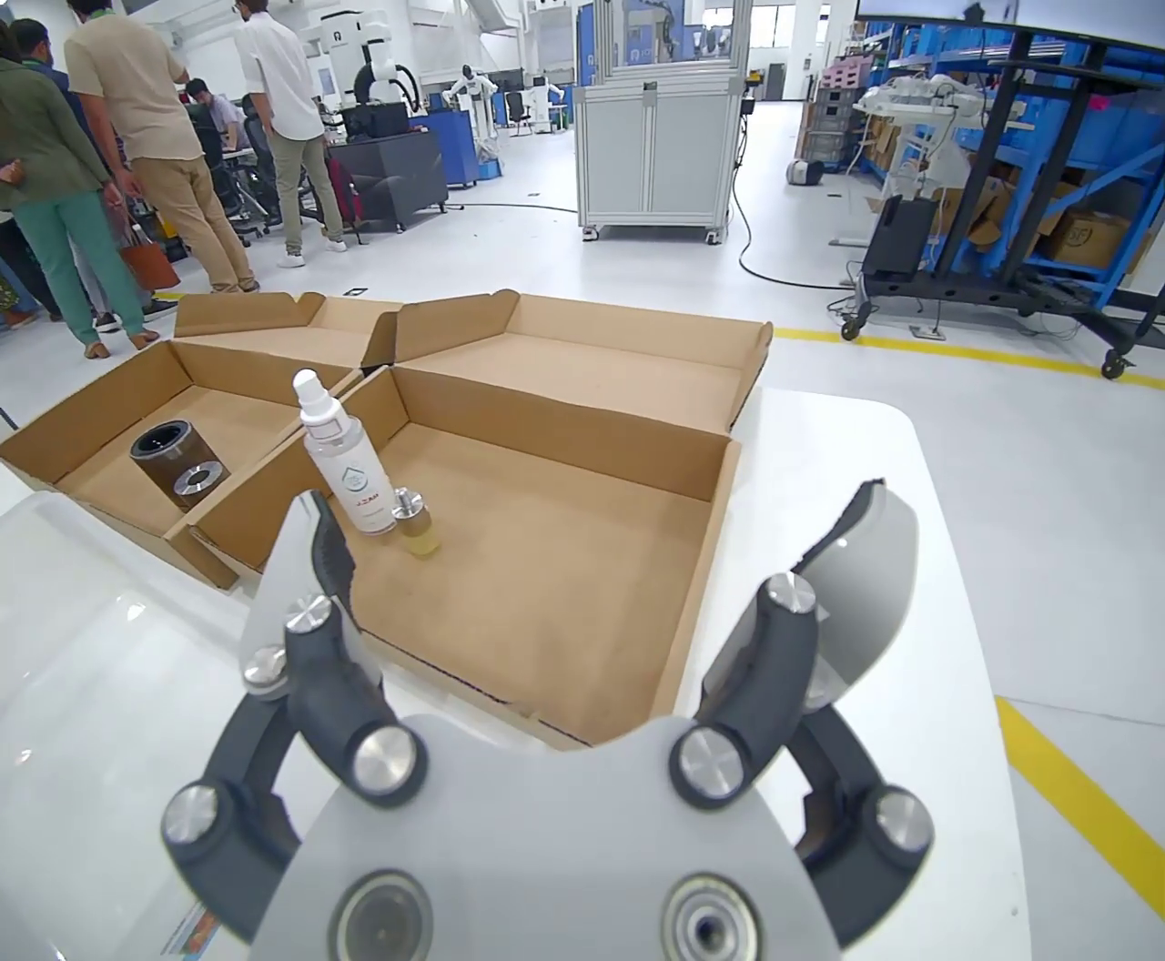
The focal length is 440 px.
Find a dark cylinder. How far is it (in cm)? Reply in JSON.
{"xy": [169, 461], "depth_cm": 34.8}
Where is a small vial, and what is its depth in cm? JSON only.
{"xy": [413, 523], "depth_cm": 31.2}
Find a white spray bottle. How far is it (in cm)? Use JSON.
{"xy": [340, 454], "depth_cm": 29.6}
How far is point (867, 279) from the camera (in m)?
1.675
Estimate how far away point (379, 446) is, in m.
0.421
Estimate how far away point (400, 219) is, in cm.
345.8
